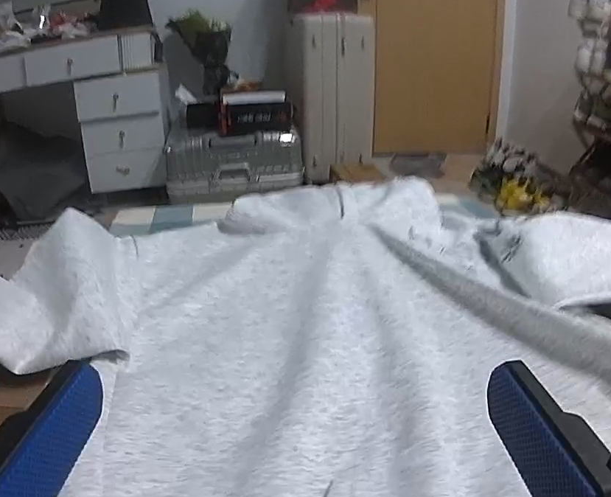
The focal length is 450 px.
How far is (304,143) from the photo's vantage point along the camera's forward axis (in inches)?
61.15

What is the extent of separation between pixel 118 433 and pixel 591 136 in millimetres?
1675

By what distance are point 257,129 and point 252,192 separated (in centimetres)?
19.5

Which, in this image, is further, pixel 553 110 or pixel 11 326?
pixel 553 110

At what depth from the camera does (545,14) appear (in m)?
1.597

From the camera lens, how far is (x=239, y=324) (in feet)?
1.253

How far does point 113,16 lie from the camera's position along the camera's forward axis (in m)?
1.292

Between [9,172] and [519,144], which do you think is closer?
[9,172]

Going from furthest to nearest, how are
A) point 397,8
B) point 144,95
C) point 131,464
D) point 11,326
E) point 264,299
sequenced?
point 397,8 > point 144,95 > point 264,299 > point 11,326 > point 131,464

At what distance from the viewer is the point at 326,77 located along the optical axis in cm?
144.7

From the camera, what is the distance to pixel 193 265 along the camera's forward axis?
0.468 metres

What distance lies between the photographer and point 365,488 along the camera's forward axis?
237 mm

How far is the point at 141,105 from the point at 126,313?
1227mm

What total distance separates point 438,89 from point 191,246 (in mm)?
1813

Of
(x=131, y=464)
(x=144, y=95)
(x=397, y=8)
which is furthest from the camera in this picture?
(x=397, y=8)

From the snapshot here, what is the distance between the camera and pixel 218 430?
28.1 centimetres

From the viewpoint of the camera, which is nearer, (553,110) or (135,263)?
(135,263)

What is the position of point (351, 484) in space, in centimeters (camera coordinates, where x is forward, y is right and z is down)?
(24.0, 2.7, 13.9)

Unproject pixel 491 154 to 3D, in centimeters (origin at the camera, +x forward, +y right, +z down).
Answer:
(188.9, 83.5, -41.9)

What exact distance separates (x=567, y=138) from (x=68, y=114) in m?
2.075

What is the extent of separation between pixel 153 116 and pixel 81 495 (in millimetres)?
1411

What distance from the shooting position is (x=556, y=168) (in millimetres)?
1746

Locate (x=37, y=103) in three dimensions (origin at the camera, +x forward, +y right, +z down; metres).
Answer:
(1.566, -1.100, -0.593)
